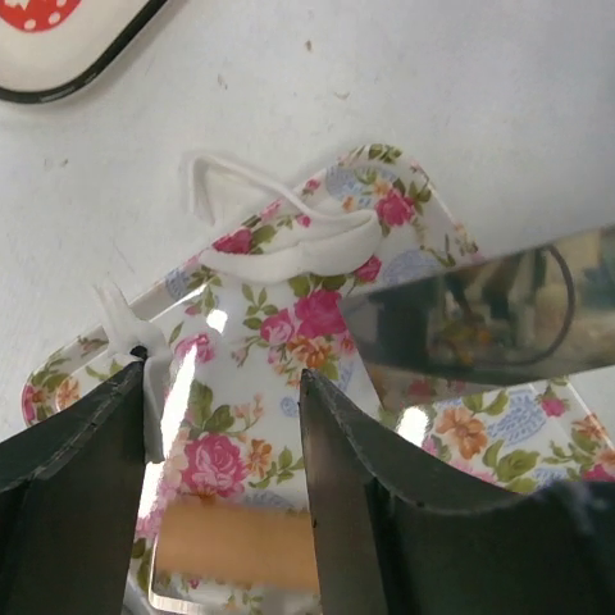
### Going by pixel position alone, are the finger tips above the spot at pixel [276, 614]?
Yes.

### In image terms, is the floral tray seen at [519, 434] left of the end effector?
no

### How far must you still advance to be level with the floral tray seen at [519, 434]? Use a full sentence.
Projected onto the approach axis, the distance from the fingertips to the floral tray seen at [519, 434] comes to 0.040m.

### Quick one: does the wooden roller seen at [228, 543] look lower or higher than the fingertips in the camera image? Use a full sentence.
The wooden roller seen at [228, 543] is lower in the camera image.

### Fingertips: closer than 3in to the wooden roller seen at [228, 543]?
no

